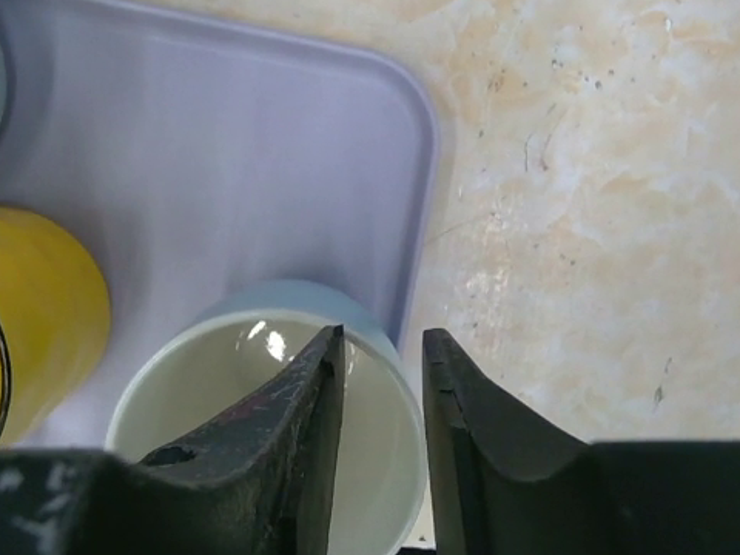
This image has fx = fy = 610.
distance camera to the lavender tray near (216, 119) (centimeters) = 24.1
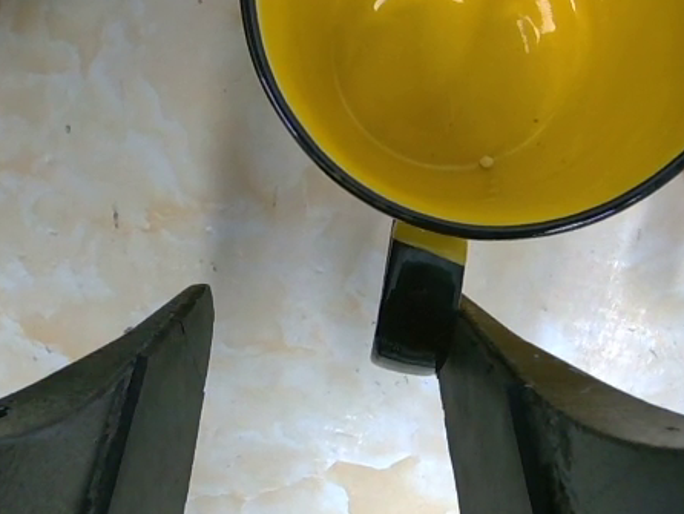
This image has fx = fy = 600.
distance camera to the yellow cup near (511, 28) (centimeters) = 17.3
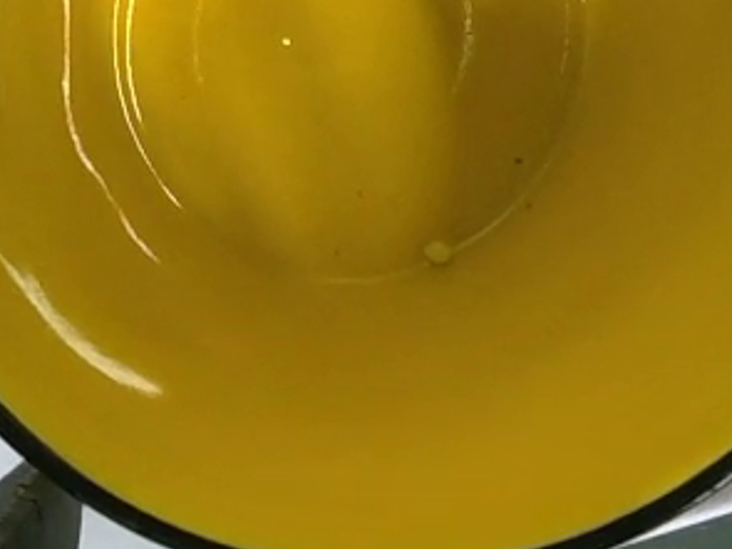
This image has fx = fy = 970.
distance camera to the yellow-orange cup near (415, 122) (centimeters) = 14.0
